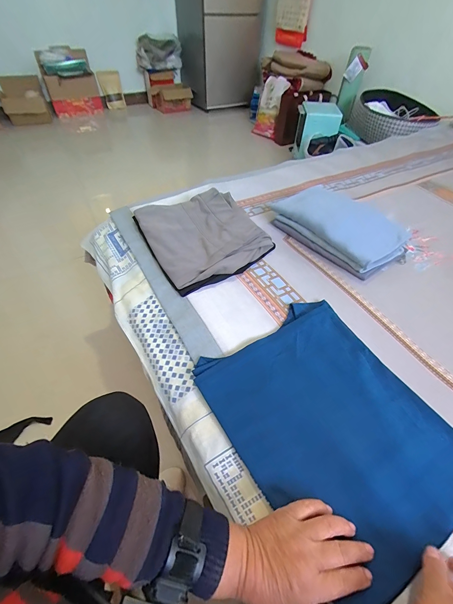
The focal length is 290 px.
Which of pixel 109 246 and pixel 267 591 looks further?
pixel 109 246

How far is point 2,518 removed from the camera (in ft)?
0.67

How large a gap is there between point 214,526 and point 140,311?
37.4 centimetres

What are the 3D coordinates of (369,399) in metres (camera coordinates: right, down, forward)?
(0.207, 0.142, 0.416)

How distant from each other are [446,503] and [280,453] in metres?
0.19

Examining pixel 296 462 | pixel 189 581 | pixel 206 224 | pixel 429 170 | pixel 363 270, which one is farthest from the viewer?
pixel 429 170

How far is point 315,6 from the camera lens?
2041 mm

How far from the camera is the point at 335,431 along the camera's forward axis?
392 mm

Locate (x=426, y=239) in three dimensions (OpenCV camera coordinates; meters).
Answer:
(0.488, -0.154, 0.699)

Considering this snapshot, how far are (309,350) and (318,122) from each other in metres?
1.71

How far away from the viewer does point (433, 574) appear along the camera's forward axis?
26.4cm

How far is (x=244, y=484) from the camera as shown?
37.3 centimetres

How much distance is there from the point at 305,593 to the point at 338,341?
315mm

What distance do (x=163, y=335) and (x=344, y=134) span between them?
1755mm

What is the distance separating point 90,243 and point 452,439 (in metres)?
0.80

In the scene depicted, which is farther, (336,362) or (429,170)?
(429,170)

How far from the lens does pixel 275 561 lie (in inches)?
11.03

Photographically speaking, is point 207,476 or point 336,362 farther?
point 336,362

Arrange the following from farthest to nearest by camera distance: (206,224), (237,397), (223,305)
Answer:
1. (206,224)
2. (223,305)
3. (237,397)

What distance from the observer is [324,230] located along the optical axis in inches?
24.56

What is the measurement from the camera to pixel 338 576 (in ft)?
0.91

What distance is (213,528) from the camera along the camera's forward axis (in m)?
0.29

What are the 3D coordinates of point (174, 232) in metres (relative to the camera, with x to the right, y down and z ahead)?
(-0.114, -0.151, 0.624)
